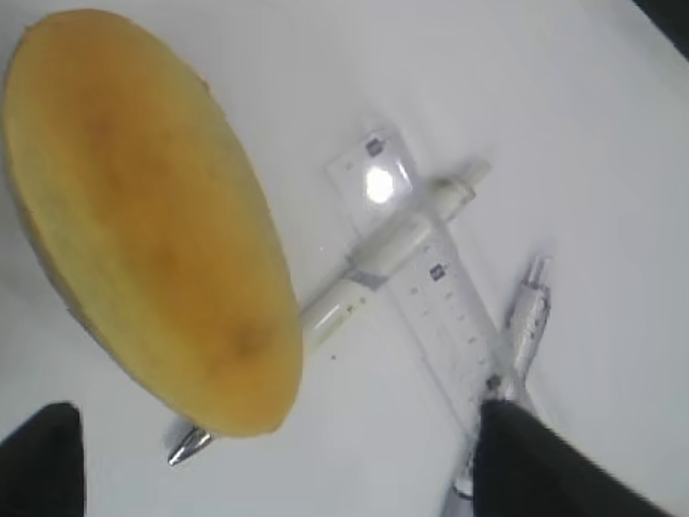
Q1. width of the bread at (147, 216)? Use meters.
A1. ~0.057m

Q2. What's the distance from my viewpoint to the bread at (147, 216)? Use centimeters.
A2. ~16.8cm

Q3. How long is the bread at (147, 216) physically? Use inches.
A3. ~4.5in

